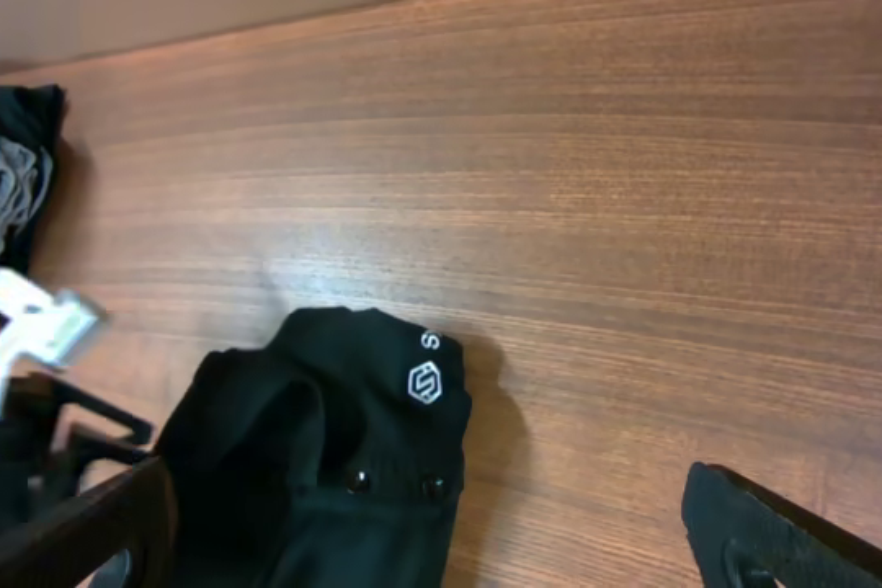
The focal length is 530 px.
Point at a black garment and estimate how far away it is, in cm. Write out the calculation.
Pixel: (312, 521)
Endpoints: (155, 448), (461, 448)
Apparent size = 461 − 155 = 306 px
Real size ≈ 18.0 cm
Depth = focal length × real size ÷ apparent size = 530 × 18.0 ÷ 306 = 31.2 cm
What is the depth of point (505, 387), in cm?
31.7
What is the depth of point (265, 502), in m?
0.302
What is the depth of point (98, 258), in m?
0.492
